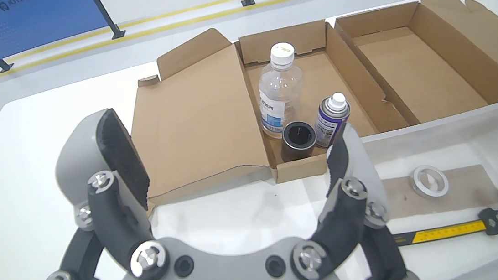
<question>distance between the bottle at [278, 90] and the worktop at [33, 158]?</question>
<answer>56.5cm.</answer>
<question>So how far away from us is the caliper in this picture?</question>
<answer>27.1cm.</answer>
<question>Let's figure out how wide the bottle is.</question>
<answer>5.9cm.</answer>
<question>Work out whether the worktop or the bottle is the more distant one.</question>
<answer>The worktop.</answer>
